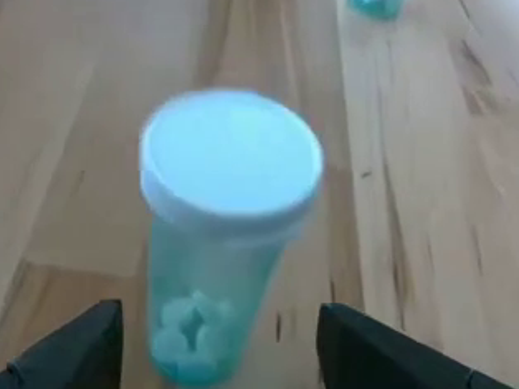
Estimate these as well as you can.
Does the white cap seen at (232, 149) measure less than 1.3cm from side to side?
no
